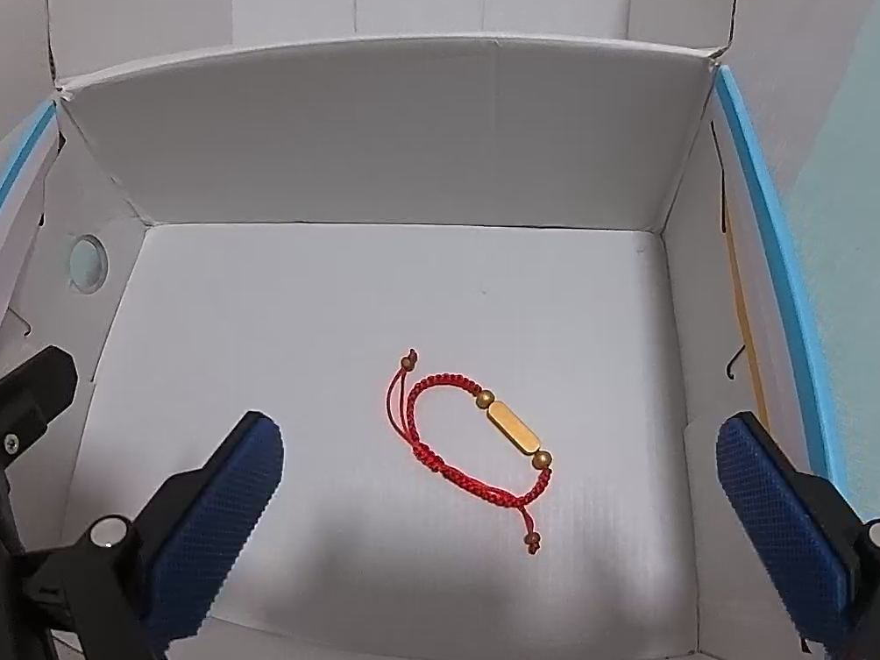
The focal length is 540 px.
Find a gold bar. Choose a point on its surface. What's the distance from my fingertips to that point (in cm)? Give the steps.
Where the fingertips would meet: pixel (511, 419), depth ≈ 12.9 cm
Gold bar: pixel (498, 413), depth ≈ 23.7 cm
Ahead = object depth − fingertip depth = 23.7 − 12.9 = 10.8 cm
Right of the fingertips ≈ -0.5 cm
Down from the fingertips ≈ 2.7 cm
Straight-line distance = √(ahead² + right² + down²) = √(10.8² + (-0.5)² + 2.7²) = 11.1 cm
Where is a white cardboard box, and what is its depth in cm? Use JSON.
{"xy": [479, 144], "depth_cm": 24.9}
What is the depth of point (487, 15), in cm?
40.3
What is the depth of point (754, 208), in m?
0.168
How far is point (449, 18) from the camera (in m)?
0.405
